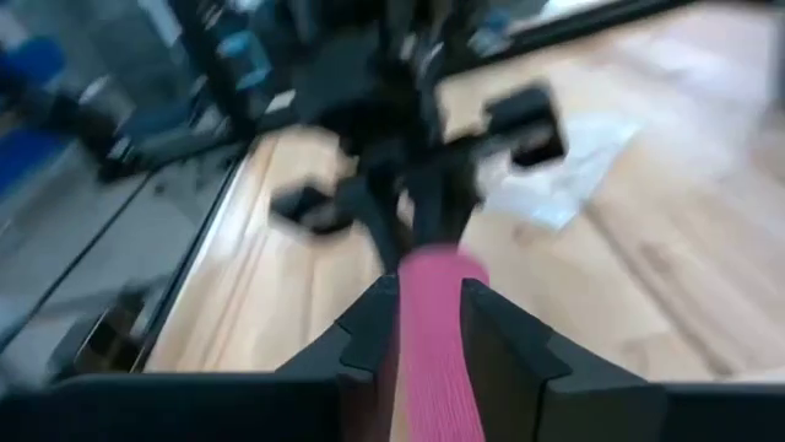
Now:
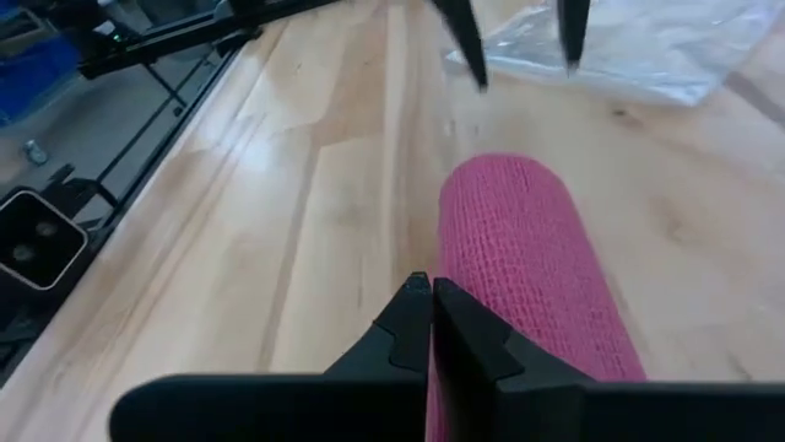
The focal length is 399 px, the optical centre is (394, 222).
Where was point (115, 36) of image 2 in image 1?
[128, 151]
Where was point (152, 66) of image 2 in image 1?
[154, 172]
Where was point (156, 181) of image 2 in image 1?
[187, 289]
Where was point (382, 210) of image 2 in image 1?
hidden
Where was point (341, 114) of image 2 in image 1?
hidden
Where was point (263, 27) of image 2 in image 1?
[257, 142]
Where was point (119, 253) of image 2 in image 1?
[169, 352]
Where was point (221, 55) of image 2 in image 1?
[224, 168]
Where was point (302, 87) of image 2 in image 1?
hidden
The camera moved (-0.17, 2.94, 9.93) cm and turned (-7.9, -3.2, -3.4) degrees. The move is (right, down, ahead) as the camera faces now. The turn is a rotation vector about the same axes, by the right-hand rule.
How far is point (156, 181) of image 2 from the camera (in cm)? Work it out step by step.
In image 1: (187, 289)
Lens distortion: small
With the camera's turn undone = (187, 289) rotated by (7.9, 3.2, 3.4) degrees = (215, 221)
Disparity in x = 215 - 156 = 59 px
Pixels from centre = 215 - 394 = -179 px
Depth = (focal length * move right - pixels from centre * move ahead) / disparity = (399 * (-0.17) - (-179) * 9.93) / 59 = (-67.83 - (-1777.47)) / 59 = 1709.64 / 59 = 29.0 cm
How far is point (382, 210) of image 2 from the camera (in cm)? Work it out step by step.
In image 1: hidden, so can't triangulate
Depth by eye: about 20.0 cm
